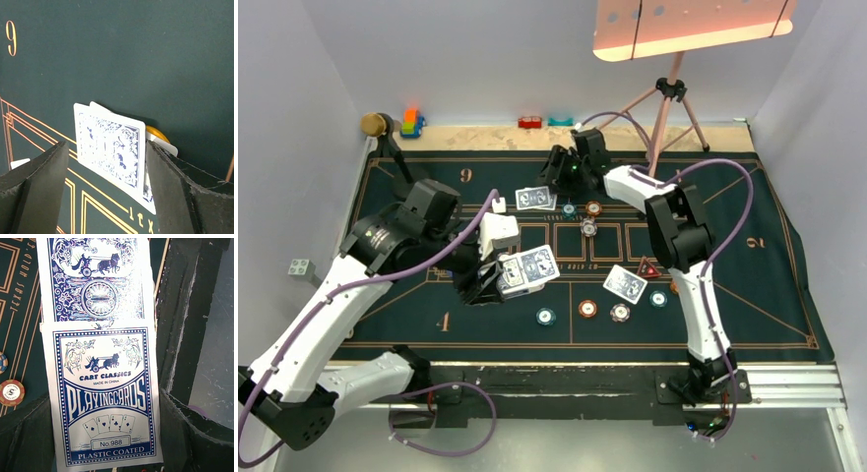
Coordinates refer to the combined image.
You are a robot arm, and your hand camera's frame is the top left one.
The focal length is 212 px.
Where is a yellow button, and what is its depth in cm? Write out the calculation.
Location: (156, 132)
Endpoints: (145, 126), (168, 139)
Size in pixels = √((168 - 145)² + (139 - 126)²) = 26 px
Real size ≈ 1.8 cm
Depth = focal length · real size / size in pixels = 212 · 1.8 / 26 = 14.7 cm
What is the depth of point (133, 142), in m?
0.161
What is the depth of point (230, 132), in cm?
11.8
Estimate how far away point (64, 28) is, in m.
0.201
